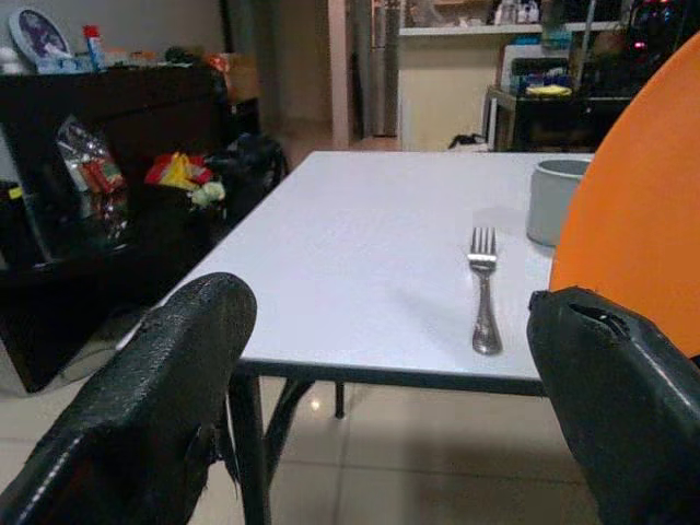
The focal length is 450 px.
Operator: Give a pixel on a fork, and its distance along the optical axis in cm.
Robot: x=482, y=289, 39.7 centimetres
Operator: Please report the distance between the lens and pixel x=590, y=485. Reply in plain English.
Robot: The depth is 7.7 centimetres.
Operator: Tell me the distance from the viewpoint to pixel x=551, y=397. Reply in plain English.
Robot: Estimated at 9.1 centimetres.
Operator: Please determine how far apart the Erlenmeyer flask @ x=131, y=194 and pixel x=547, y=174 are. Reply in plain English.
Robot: This photo doesn't show any Erlenmeyer flask.
